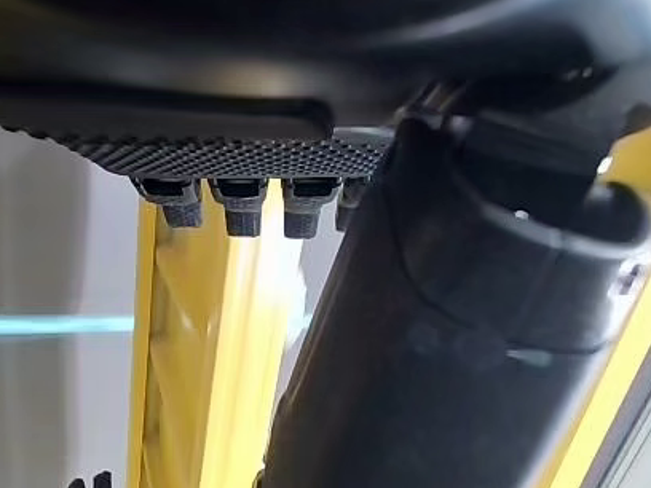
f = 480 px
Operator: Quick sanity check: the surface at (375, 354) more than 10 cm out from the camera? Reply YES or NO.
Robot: NO
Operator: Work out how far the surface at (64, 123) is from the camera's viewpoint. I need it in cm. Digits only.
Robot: 5.9
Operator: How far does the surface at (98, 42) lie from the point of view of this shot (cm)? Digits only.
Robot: 5.1
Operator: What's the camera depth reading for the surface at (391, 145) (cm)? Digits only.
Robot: 6.4
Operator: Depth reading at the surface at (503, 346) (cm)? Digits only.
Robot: 6.3
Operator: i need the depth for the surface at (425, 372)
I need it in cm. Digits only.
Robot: 6.5
